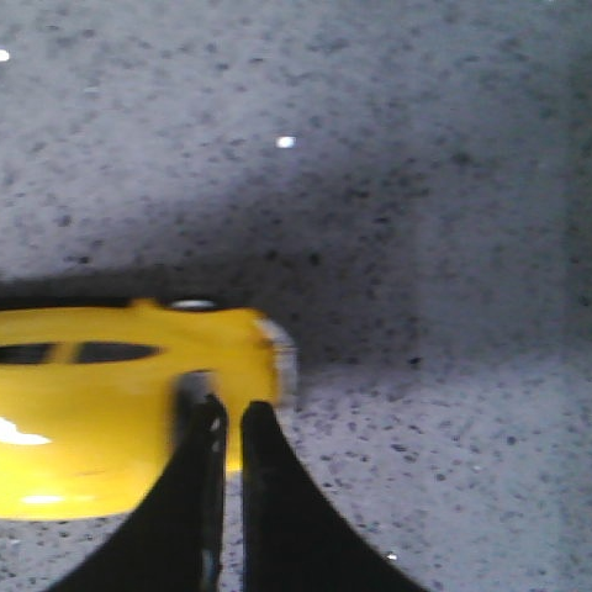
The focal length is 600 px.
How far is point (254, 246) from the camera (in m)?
0.157
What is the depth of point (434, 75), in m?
0.149
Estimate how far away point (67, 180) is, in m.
0.153
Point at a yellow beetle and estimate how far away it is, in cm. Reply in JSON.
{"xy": [38, 413], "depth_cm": 13.5}
